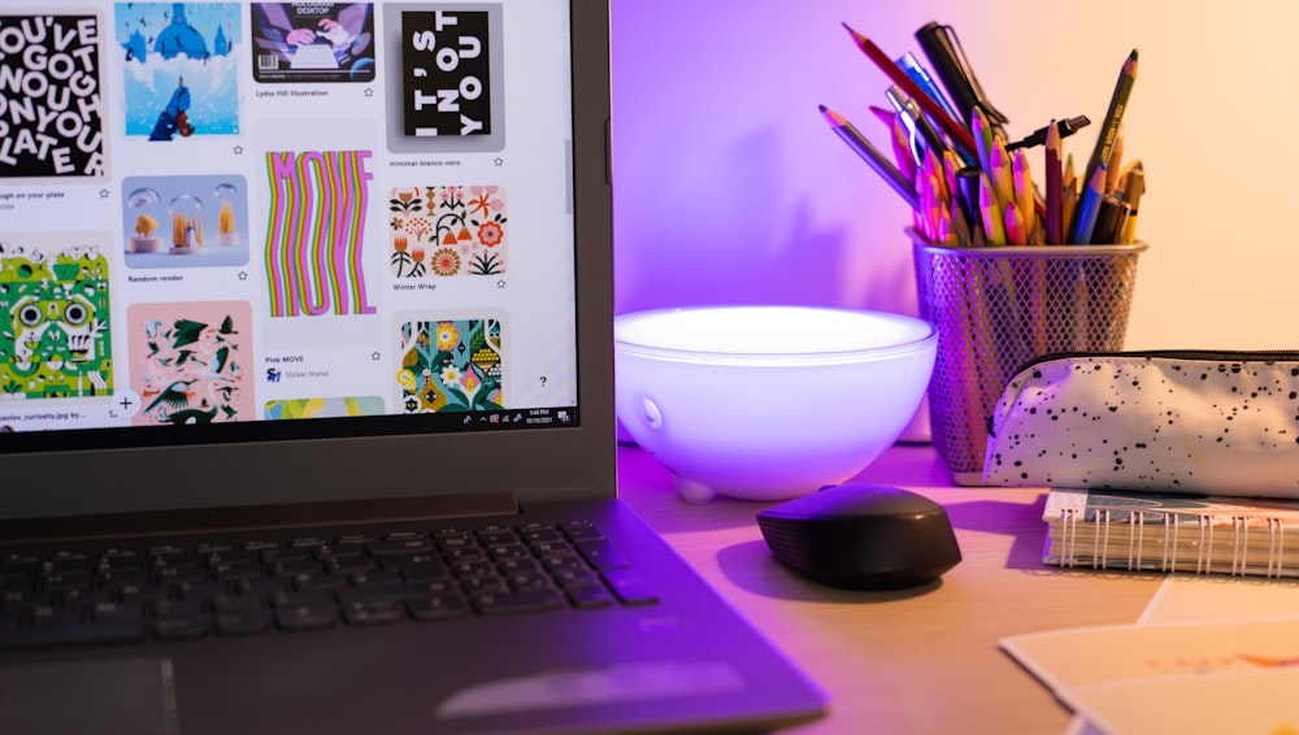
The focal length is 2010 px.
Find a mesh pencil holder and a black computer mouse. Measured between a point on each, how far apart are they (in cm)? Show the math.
Mesh pencil holder: at (1011, 325), depth ~ 88.5 cm
Black computer mouse: at (861, 538), depth ~ 74.4 cm
Offset across the image ~ 11.5 cm
Depth offset = 88.5 - 74.4 = 14.1 cm
Total distance = sqrt(offset across the image**2 + depth offset**2) = sqrt(11.5**2 + 14.1**2) = 18.2 cm
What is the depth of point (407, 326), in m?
0.798
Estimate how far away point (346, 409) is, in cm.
79.3
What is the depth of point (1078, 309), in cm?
88.0
